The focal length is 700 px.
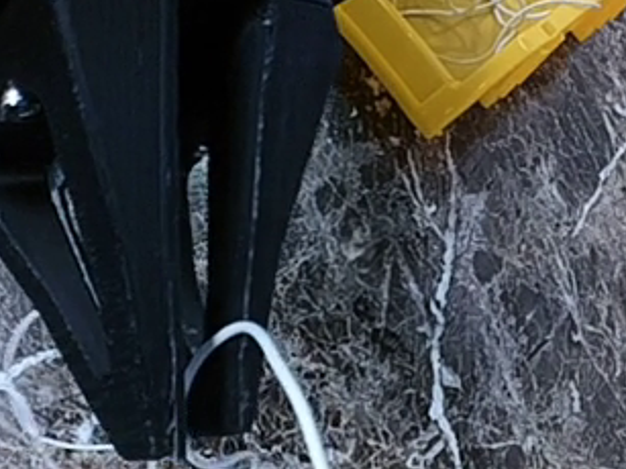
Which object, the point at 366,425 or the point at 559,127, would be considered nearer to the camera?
the point at 366,425

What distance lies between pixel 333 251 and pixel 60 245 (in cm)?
21.1

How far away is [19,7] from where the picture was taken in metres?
0.096

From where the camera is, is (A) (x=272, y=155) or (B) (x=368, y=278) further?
(B) (x=368, y=278)

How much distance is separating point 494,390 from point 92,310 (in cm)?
24.3

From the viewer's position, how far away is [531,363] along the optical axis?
1.076ft

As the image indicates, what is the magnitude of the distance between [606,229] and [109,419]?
31.2cm

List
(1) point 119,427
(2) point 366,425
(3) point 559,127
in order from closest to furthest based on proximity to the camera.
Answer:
(1) point 119,427 → (2) point 366,425 → (3) point 559,127

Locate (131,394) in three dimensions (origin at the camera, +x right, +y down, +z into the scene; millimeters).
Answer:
(-30, 27, 112)

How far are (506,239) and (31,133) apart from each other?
0.890 ft

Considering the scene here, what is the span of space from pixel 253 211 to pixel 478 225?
246 mm

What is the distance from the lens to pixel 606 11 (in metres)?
0.345

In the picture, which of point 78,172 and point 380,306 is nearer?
point 78,172

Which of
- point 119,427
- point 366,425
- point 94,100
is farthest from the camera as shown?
point 366,425

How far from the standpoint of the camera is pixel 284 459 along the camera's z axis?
296mm

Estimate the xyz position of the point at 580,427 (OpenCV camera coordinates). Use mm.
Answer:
(133, 96, 322)

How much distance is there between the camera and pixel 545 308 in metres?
0.338

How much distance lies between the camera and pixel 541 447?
31.6cm

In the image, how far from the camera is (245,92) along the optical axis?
0.119 meters

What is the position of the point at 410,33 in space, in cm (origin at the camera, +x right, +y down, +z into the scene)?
(4.6, -9.4, 31.7)

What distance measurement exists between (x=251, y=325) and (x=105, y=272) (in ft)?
0.087

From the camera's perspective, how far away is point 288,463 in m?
0.296

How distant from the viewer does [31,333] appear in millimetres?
293
